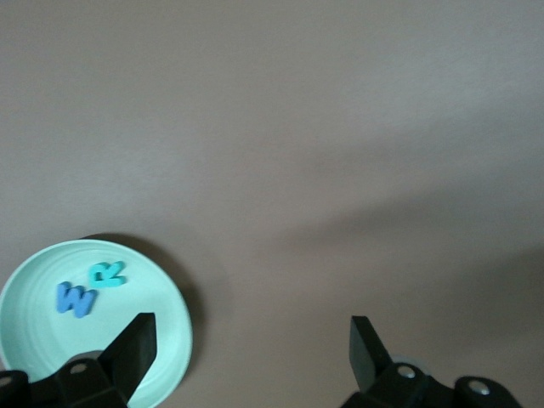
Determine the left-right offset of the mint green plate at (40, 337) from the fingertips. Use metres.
0.25 metres left, roughly.

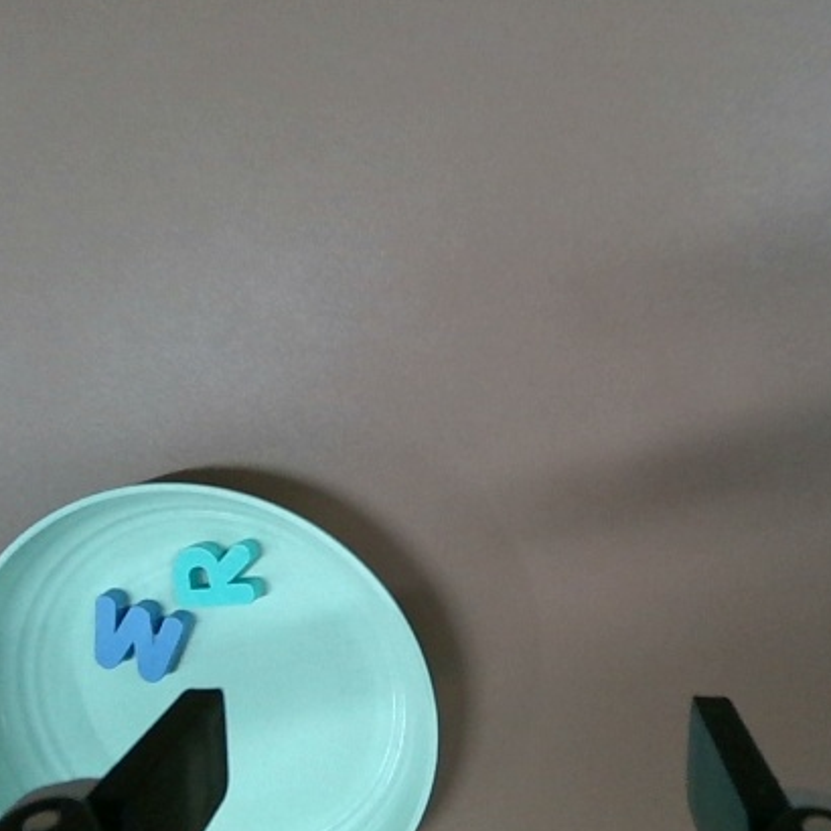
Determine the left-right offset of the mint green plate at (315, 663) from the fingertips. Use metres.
0.07 metres left, roughly.

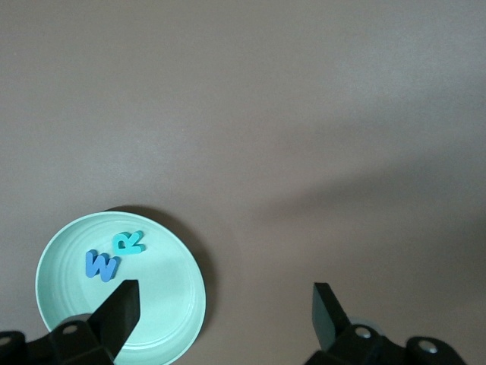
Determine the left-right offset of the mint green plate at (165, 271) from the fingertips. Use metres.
0.09 metres left, roughly.

